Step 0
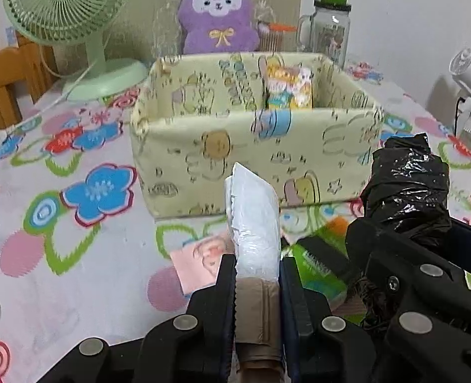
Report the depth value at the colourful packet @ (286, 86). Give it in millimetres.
Approximately 304 millimeters.
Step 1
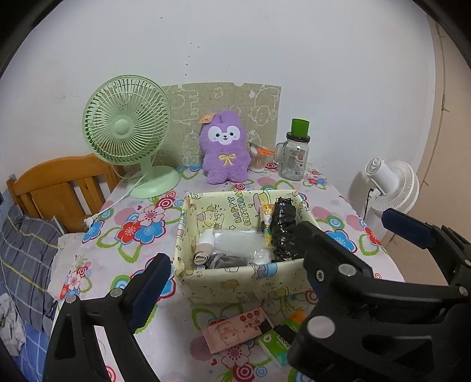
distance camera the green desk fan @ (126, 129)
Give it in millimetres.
Approximately 301 millimeters.
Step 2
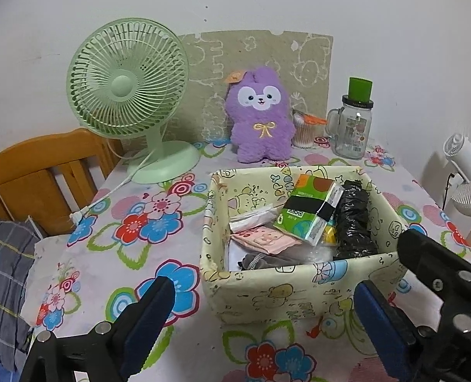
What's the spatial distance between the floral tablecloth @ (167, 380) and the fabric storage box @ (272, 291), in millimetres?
Approximately 149 millimeters.
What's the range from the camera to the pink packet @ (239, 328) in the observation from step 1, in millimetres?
Approximately 204 millimeters.
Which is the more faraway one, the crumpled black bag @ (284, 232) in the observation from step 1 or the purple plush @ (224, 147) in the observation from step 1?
The purple plush.
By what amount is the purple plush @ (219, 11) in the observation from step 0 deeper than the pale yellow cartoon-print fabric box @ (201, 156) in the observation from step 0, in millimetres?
Approximately 263 millimeters.
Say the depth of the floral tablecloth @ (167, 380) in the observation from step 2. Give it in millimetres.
Approximately 175 millimeters.
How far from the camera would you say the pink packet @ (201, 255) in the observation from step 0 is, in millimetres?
Approximately 230 millimeters.
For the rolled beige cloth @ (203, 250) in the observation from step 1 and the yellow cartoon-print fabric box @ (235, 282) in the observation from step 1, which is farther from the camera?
The rolled beige cloth.
